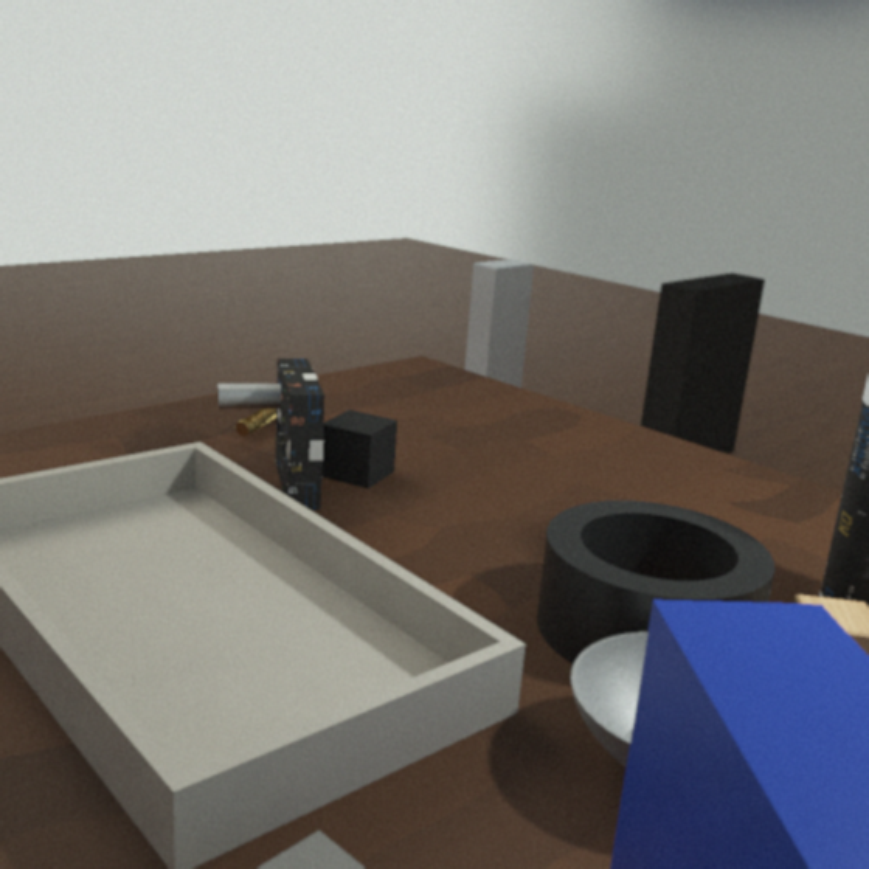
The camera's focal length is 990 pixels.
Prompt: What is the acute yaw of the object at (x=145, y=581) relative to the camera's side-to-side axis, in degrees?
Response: approximately 50°

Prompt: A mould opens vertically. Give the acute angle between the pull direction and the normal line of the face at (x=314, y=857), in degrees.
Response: approximately 0°

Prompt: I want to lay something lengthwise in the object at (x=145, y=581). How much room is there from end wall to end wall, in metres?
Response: approximately 0.27 m

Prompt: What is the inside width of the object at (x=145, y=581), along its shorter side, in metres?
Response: approximately 0.14 m

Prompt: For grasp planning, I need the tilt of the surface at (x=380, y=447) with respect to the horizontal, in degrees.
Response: approximately 90°

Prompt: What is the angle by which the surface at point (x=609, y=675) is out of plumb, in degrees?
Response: approximately 36°

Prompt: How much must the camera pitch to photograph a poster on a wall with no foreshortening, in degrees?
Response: approximately 19°

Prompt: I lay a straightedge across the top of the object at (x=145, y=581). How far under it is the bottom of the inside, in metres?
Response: approximately 0.03 m

